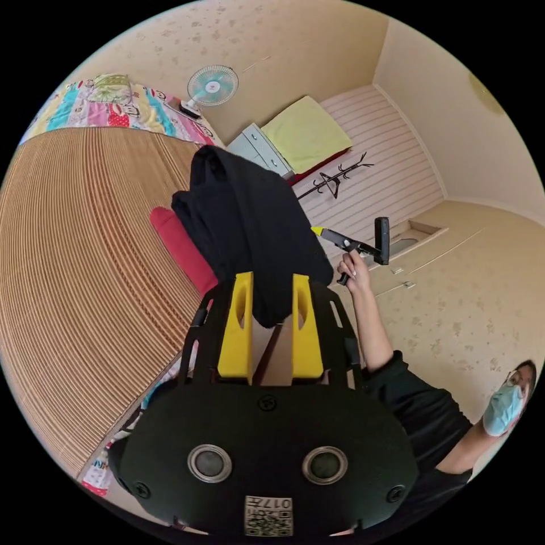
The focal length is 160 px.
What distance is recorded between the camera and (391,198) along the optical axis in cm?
207.5

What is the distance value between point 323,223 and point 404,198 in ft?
5.086

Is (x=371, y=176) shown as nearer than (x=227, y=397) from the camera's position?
No

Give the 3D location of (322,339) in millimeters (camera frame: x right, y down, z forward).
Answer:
(23, 31, 75)

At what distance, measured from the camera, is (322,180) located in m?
2.226

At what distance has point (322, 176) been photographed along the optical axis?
2192 mm

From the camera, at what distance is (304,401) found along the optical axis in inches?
1.80

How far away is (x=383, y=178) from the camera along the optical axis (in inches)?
77.50

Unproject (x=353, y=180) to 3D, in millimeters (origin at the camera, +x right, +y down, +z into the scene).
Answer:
(1255, -1603, 2136)

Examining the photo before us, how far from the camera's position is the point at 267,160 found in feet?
6.351

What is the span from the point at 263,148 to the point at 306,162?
66.8 cm

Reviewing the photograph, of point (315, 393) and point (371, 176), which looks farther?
point (371, 176)

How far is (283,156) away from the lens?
1.975 meters

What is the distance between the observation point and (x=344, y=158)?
1.994 metres

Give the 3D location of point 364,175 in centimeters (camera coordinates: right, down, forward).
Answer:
(143.8, -168.4, 204.2)

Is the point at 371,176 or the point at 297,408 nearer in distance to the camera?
the point at 297,408

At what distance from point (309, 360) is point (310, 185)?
2.804 m

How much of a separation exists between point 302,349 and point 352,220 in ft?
9.553

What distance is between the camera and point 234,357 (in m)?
0.066
